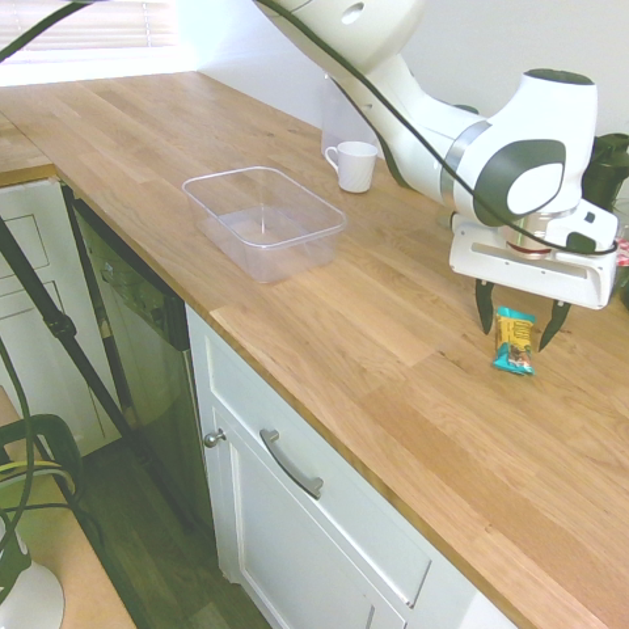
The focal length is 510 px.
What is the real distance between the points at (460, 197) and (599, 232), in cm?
17.4
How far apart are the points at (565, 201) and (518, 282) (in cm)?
12.8
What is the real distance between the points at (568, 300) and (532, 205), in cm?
18.4
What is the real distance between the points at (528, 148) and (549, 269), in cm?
18.9
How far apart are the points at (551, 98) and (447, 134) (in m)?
0.097
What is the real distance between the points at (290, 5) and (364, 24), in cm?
4.5
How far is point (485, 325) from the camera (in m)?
0.711
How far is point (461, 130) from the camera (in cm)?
48.2
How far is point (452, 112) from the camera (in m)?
0.511
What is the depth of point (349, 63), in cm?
33.8
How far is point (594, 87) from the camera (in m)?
0.476
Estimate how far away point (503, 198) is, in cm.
46.0
